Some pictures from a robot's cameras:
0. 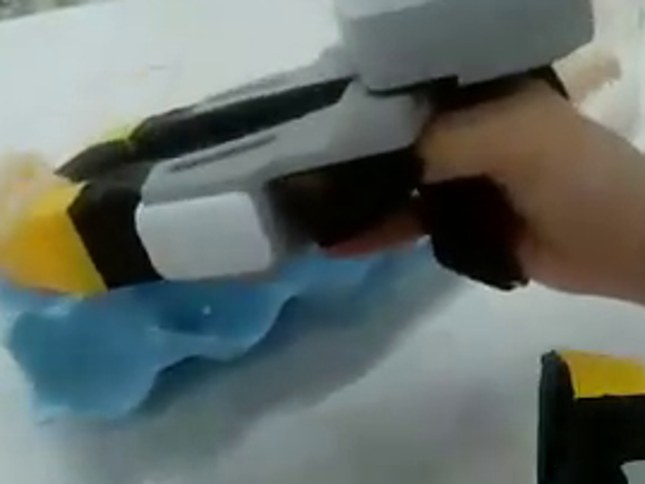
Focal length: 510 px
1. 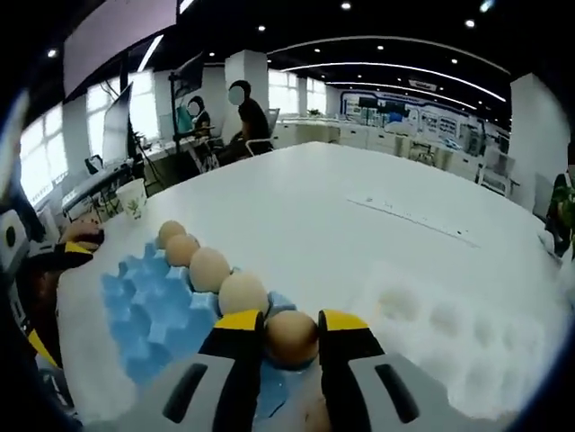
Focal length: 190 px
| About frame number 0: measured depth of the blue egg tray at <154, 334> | 162 millimetres. |
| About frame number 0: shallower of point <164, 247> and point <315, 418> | Point <164, 247>. |
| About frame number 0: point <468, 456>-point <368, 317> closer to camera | Point <468, 456>. |
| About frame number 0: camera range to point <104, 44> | 607 millimetres. |
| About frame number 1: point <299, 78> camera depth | 4961 millimetres. |
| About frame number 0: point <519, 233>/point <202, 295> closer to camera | Point <519, 233>. |
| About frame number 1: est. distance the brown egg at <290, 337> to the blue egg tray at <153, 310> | 126 millimetres. |
